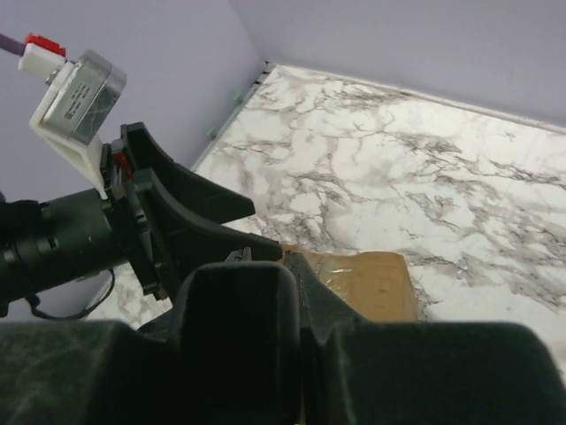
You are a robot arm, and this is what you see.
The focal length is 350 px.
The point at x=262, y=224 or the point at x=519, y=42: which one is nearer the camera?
point at x=519, y=42
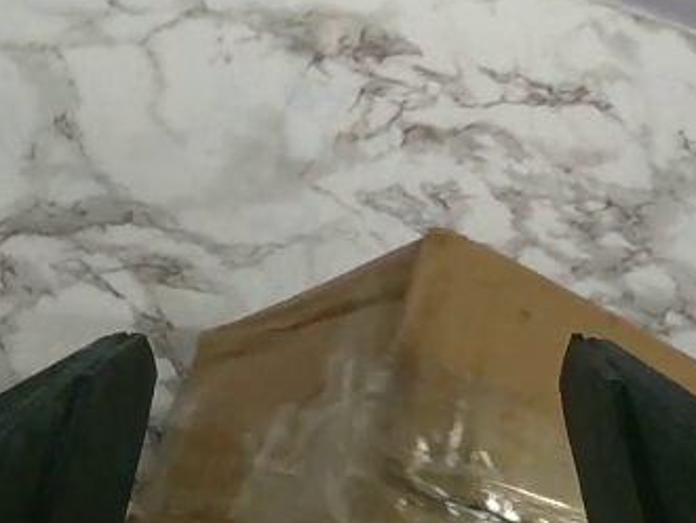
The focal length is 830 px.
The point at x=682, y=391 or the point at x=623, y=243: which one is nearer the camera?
point at x=682, y=391
